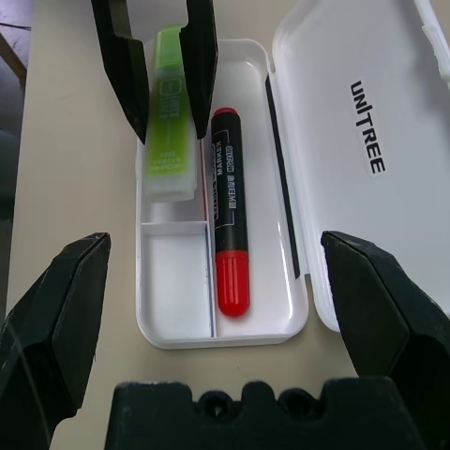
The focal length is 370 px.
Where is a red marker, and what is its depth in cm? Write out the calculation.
Location: (229, 234)
Edge pixels: (215, 213), (244, 212)
Size in pixels = sqrt((244 - 215)**2 + (213 - 212)**2) = 29 px
Real size ~ 1.6 cm
Depth = focal length * real size / size in pixels = 370 * 1.6 / 29 = 20.4 cm
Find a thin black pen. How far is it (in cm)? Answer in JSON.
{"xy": [286, 199], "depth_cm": 21.1}
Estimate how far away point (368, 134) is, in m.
0.178
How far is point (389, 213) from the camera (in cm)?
16.2
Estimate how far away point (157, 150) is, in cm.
18.1
